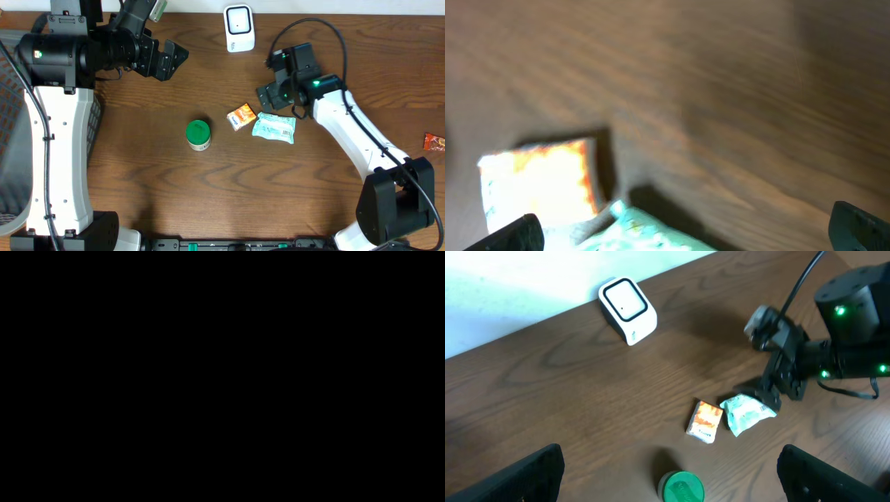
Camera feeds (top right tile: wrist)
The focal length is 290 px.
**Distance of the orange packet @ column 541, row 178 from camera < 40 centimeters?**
yes

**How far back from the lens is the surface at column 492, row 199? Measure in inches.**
7.3 inches

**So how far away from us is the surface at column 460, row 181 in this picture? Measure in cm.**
21.7 centimeters

